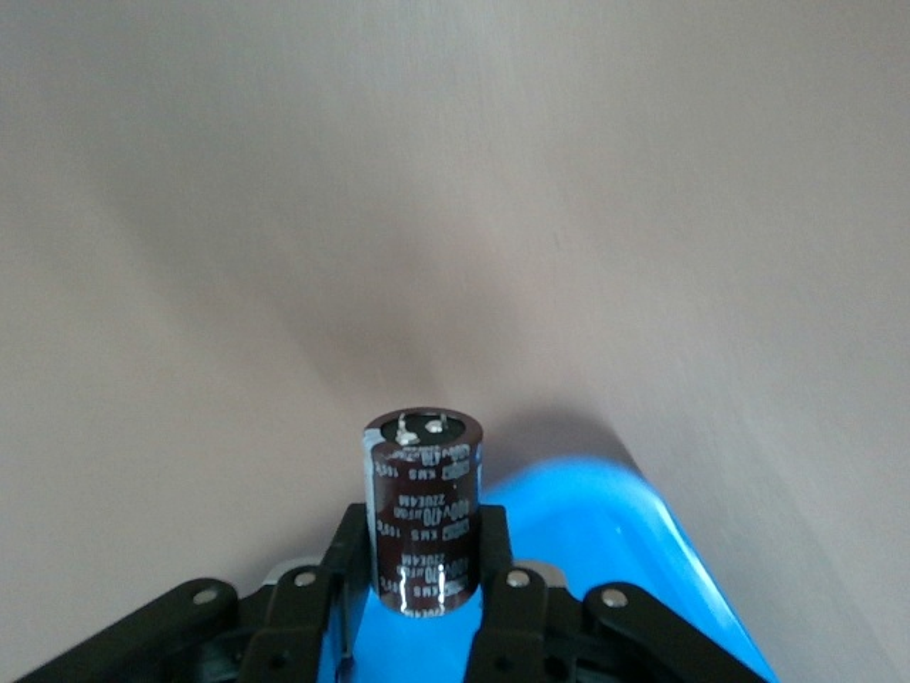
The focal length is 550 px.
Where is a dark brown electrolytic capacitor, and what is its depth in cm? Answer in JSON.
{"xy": [421, 498], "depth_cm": 13.1}
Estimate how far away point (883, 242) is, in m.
0.20
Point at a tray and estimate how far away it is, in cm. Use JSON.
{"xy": [624, 557], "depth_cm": 23.1}
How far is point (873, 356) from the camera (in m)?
0.21
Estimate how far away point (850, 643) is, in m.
0.23
